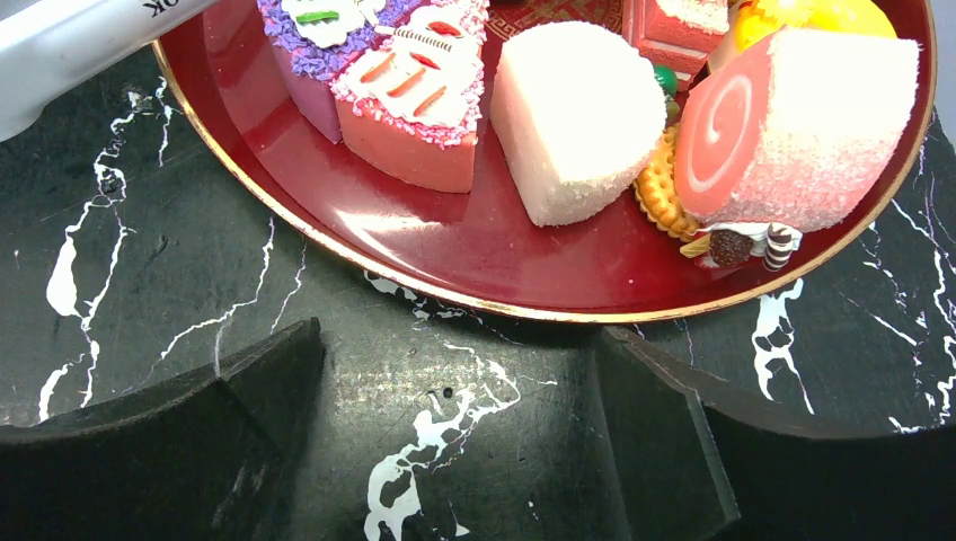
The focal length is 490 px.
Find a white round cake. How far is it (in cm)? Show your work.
Pixel: (575, 113)
Endpoints: (501, 145), (658, 86)
Apparent span = √((658 - 501)² + (145 - 86)²) = 168 px
Real span ≈ 5.4 cm
Distance = focal length · real span / apparent span = 490 · 5.4 / 168 = 15.8 cm
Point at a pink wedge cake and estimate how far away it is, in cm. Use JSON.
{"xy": [412, 95], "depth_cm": 14.4}
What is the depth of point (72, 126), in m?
0.172
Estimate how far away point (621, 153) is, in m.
0.145
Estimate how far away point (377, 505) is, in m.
0.144
